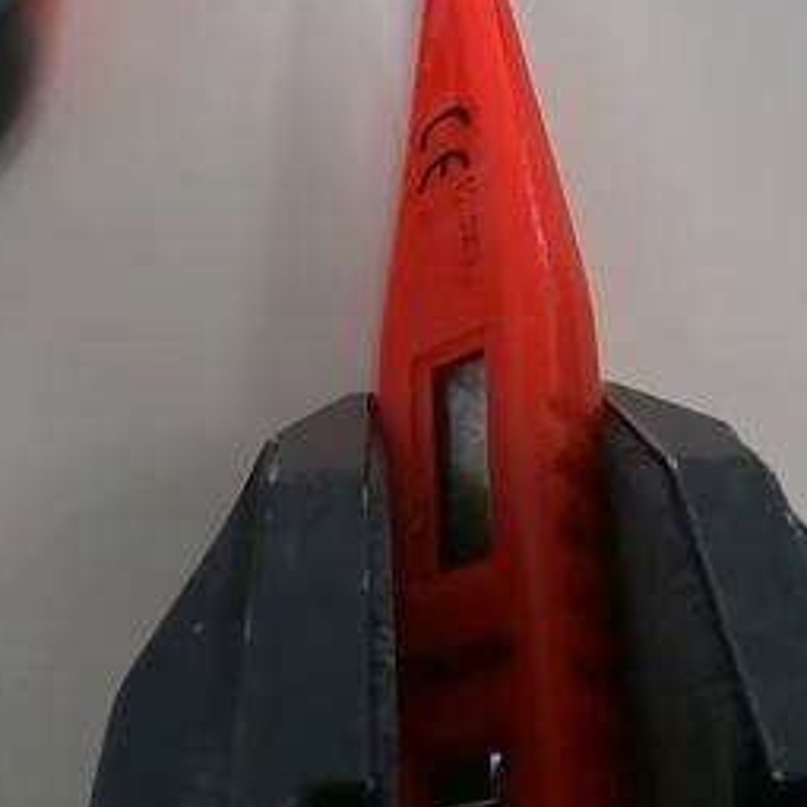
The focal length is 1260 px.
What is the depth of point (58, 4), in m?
0.127
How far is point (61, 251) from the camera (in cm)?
11.2
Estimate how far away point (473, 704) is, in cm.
8.0
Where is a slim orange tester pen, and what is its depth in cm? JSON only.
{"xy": [466, 273], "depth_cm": 9.3}
